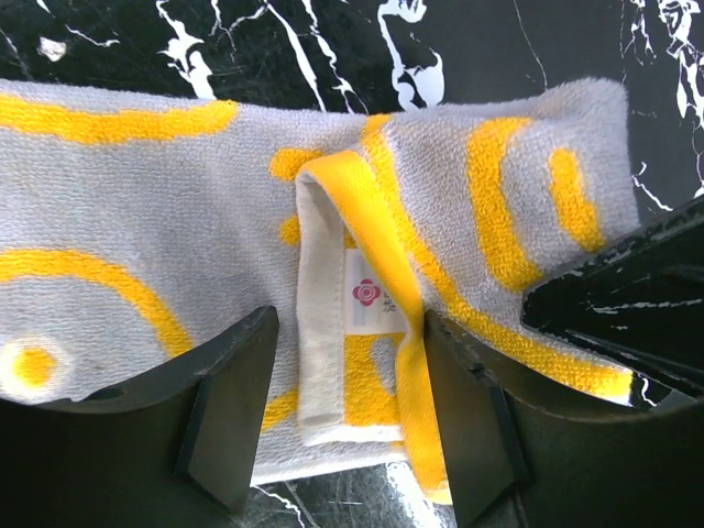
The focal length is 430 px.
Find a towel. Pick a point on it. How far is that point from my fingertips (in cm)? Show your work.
Where the fingertips would meet: pixel (348, 323), depth ≈ 14.9 cm
Towel: pixel (160, 217), depth ≈ 13.1 cm
Forward = object depth - fingertip depth = 13.1 - 14.9 = -1.8 cm
Right of the fingertips ≈ -5.7 cm
Down from the fingertips ≈ -3.5 cm
Distance = √(forward² + right² + down²) = √((-1.8)² + (-5.7)² + (-3.5)²) = 6.9 cm
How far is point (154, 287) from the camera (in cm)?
13.3
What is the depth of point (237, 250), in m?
0.140
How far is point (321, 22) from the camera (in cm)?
14.8
